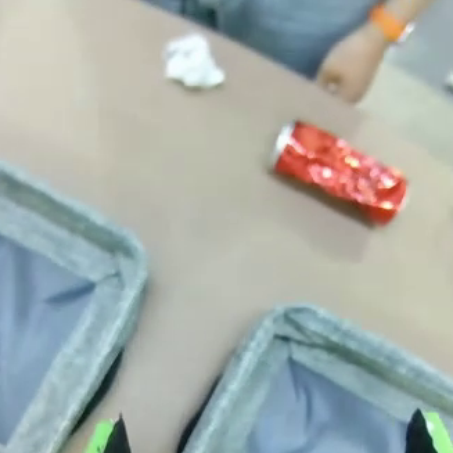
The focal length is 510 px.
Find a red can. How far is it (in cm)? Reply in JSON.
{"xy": [309, 154], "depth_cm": 43.3}
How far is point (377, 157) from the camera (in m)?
0.50
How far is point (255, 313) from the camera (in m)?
0.44
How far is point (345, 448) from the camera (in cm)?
41.2
